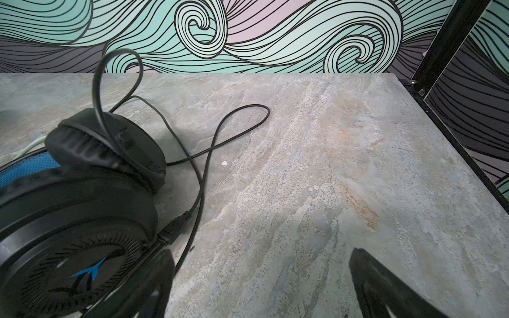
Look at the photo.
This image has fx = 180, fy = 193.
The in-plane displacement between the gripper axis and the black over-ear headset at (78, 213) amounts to 4 inches left and 0 inches up.
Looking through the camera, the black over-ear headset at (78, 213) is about 4 inches away.
